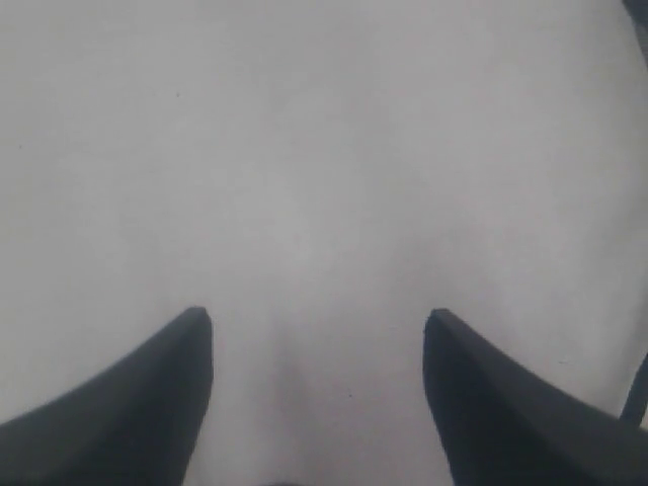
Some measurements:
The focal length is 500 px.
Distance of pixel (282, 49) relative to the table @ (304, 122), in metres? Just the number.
0.040

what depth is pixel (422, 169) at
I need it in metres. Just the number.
0.223

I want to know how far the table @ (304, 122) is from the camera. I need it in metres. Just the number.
0.233

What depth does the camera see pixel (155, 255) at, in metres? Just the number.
0.224

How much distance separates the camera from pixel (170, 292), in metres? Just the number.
0.220

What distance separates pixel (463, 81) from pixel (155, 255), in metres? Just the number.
0.161

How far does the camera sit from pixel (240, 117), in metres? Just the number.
0.236

